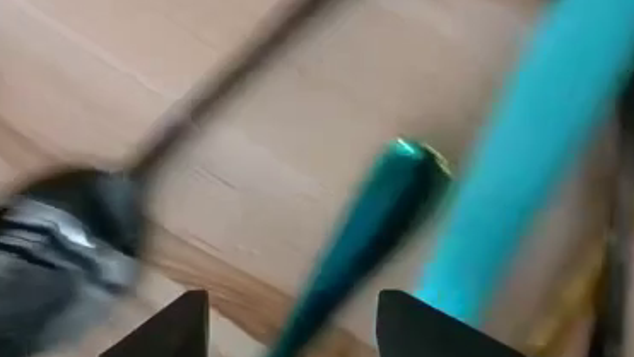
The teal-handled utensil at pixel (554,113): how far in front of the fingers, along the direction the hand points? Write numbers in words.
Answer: nineteen millimetres
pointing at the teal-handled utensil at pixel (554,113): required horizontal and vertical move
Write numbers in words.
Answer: right: fifty-four millimetres, up: thirty-seven millimetres
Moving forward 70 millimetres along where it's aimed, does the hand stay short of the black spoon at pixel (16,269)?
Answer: no
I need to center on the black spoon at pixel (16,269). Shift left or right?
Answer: left
